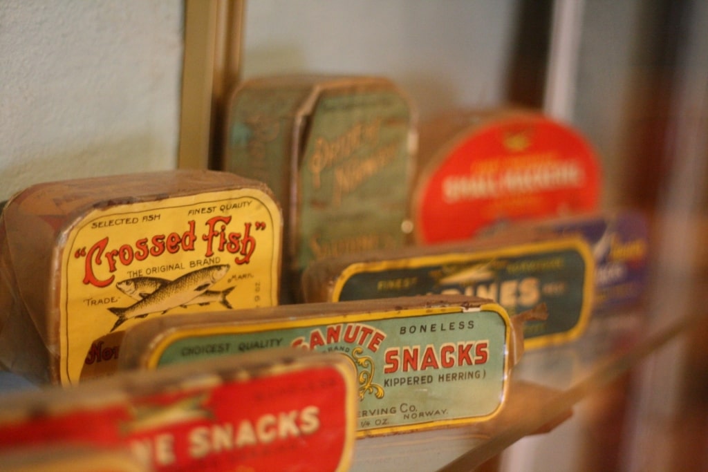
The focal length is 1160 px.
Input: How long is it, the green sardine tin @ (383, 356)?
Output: I'd put the green sardine tin @ (383, 356) at 10.7 centimeters.
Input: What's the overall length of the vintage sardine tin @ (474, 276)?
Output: 9.4 centimeters.
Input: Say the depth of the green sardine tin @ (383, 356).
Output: Estimated at 32.3 centimeters.
